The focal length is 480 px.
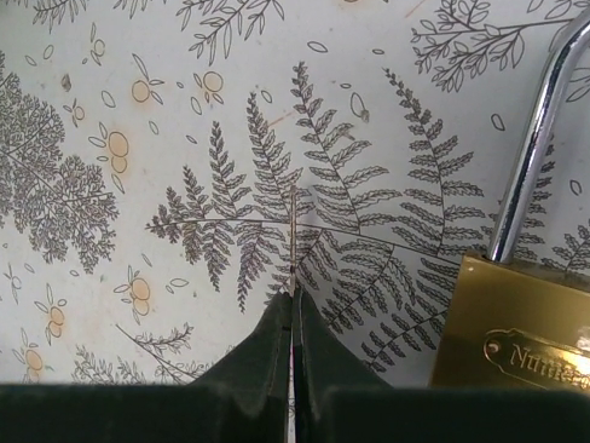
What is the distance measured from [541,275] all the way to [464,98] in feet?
0.167

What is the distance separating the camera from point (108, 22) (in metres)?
0.184

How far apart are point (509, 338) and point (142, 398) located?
0.109 metres

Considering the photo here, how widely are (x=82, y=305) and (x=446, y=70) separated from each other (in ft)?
0.600

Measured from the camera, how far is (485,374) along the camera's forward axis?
12.4 centimetres

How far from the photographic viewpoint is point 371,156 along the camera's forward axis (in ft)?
0.475

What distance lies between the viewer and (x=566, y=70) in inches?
4.46

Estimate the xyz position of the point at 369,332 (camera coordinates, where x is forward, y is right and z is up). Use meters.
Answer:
(0.154, 0.024, -0.036)

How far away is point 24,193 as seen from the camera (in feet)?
0.734

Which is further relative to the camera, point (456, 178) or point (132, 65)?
point (132, 65)

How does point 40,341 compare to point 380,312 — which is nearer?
point 380,312

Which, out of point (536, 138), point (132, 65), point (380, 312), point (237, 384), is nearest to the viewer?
point (237, 384)

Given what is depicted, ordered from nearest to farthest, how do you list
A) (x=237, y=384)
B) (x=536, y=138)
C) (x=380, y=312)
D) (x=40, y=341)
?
(x=237, y=384), (x=536, y=138), (x=380, y=312), (x=40, y=341)

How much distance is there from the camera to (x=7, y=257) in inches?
9.39

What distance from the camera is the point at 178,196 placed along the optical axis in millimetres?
182

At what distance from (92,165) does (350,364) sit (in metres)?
0.155

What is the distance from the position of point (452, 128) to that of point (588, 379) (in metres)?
0.072

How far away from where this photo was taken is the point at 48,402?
3.4 cm

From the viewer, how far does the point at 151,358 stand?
0.664ft

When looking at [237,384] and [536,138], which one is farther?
[536,138]

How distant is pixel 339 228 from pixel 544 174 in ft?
0.199

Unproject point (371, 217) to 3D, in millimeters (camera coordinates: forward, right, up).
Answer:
(148, 24, 1)

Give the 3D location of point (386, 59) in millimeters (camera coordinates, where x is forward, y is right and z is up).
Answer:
(138, 26, 46)
